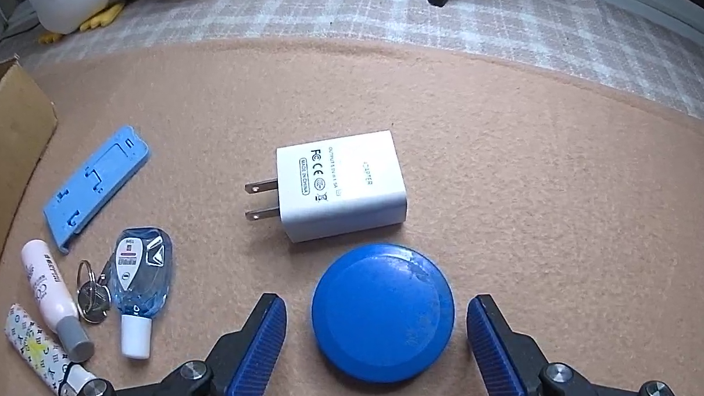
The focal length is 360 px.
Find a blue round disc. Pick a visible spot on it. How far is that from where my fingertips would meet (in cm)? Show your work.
Where the fingertips would meet: pixel (377, 306), depth: about 12.9 cm
Blue round disc: pixel (381, 303), depth: about 11.7 cm
Ahead = object depth - fingertip depth = 11.7 - 12.9 = -1.2 cm
Right of the fingertips: about 0.1 cm
Down from the fingertips: about -0.5 cm
Distance = sqrt(ahead^2 + right^2 + down^2) = sqrt((-1.2)^2 + 0.1^2 + (-0.5)^2) = 1.3 cm
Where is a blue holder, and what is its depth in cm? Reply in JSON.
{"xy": [122, 153], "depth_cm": 16.1}
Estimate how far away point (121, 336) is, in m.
0.122
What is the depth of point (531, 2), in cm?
23.2
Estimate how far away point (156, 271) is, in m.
0.122
